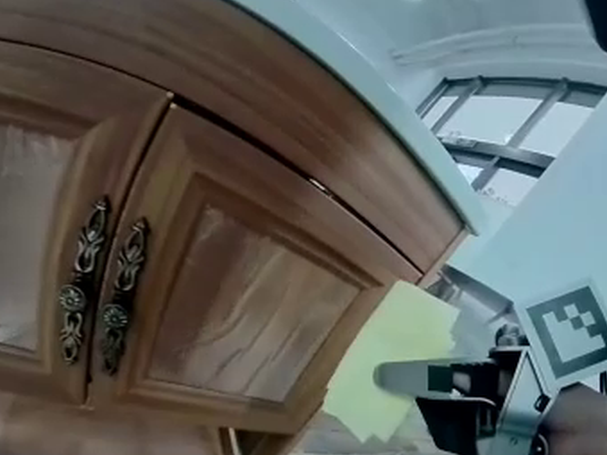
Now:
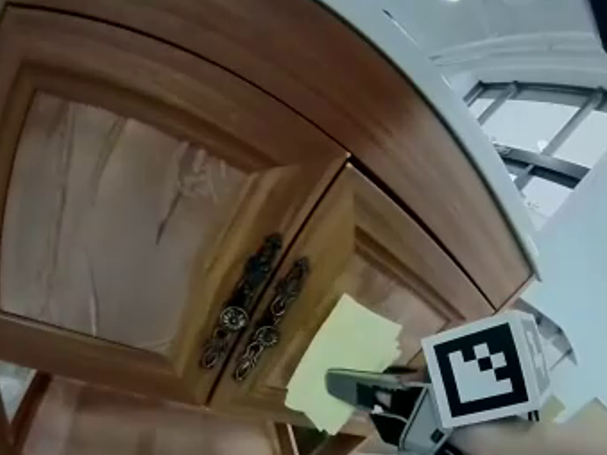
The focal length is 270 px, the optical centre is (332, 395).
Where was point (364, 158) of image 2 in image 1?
[194, 96]
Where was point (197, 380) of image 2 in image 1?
[67, 375]
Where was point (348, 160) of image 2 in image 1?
[171, 100]
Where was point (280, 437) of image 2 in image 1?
[222, 443]
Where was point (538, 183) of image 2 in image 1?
[504, 174]
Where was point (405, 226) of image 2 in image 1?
[263, 166]
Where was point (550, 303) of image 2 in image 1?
[522, 291]
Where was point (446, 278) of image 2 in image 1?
[340, 230]
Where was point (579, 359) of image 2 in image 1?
hidden
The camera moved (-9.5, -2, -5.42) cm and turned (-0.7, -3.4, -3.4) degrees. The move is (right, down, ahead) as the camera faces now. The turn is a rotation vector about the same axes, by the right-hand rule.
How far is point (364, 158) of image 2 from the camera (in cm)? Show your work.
Same point in image 1: (194, 96)
Lens distortion: too large to triangulate
Depth by eye ≈ 16.2 cm
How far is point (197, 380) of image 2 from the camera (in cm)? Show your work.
Same point in image 1: (67, 375)
Lens distortion: too large to triangulate
Depth by eye ≈ 26.3 cm
